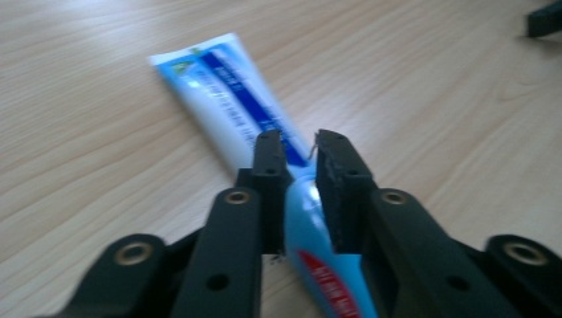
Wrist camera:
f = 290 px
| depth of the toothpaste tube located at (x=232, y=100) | 156 mm |
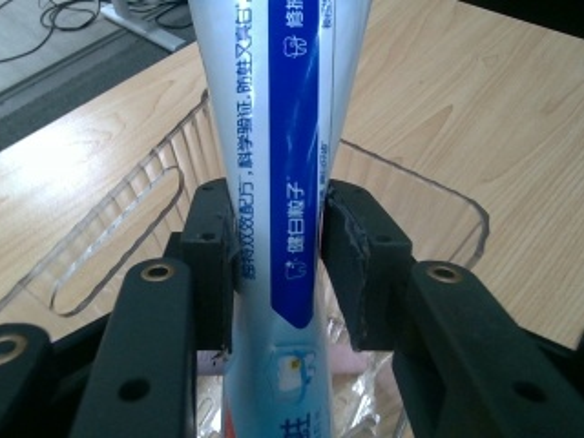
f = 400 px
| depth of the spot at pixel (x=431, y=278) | 77 mm |
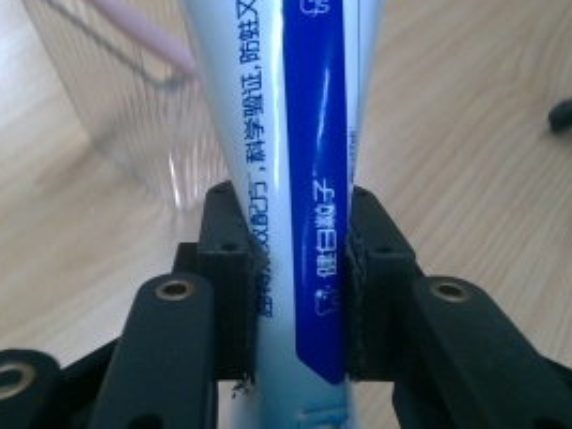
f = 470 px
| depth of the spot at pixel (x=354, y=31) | 82 mm |
